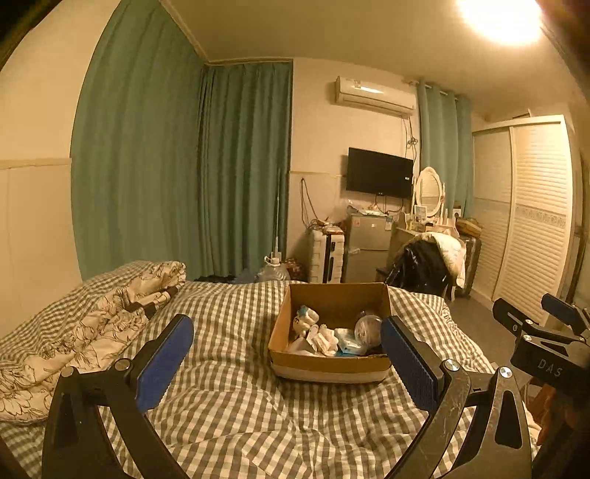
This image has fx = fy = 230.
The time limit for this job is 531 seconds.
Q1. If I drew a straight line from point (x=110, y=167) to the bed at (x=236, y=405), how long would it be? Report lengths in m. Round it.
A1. Around 1.2 m.

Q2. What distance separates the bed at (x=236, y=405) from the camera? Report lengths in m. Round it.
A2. Around 0.3 m.

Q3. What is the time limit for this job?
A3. The time limit is 531 seconds.

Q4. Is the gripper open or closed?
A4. It is open.

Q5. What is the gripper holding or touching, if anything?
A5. The gripper isn't holding anything.

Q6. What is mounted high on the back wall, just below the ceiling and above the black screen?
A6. A white air conditioner.

